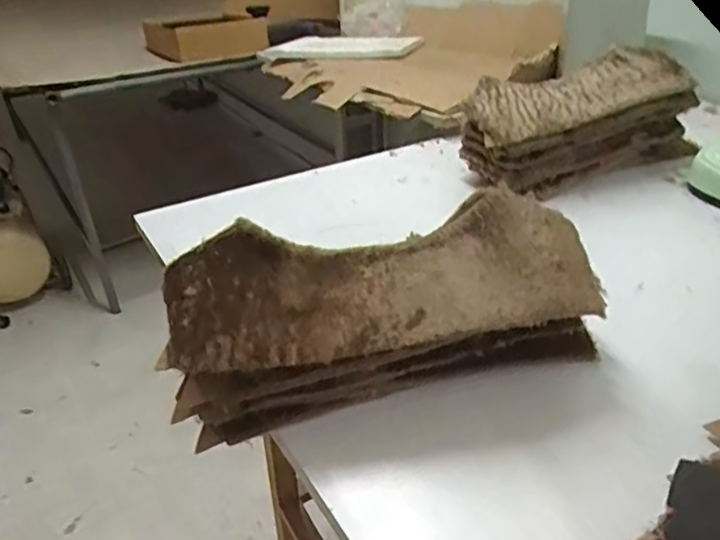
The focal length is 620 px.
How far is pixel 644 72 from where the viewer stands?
2.904ft

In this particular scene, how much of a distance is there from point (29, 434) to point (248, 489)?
567 mm

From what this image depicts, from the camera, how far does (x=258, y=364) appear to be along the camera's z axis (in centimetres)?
45.1

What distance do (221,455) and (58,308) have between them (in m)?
0.797

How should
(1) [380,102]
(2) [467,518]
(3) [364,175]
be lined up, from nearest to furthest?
(2) [467,518], (3) [364,175], (1) [380,102]

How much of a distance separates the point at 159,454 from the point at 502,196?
1.114 meters

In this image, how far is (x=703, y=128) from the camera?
3.489ft

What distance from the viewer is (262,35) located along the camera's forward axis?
209.7cm

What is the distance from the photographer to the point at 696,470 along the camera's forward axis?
0.371m

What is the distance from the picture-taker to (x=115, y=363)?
5.243 ft

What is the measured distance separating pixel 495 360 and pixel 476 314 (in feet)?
0.220

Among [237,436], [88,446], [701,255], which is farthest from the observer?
[88,446]

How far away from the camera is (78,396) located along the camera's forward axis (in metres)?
1.515

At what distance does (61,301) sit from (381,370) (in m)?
1.593

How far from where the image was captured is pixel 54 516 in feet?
4.134

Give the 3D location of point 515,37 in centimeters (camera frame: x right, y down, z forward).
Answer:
(36.2, -54.2, 143.4)

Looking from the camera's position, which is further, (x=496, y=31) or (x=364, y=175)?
(x=496, y=31)

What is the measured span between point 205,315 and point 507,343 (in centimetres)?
25.0

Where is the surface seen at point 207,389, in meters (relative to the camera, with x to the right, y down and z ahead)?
(-0.111, 0.087, 0.449)

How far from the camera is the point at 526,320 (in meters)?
0.483

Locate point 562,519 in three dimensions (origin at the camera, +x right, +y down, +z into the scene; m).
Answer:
(0.136, 0.168, 0.415)

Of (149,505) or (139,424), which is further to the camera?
(139,424)

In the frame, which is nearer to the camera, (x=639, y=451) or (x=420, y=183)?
(x=639, y=451)
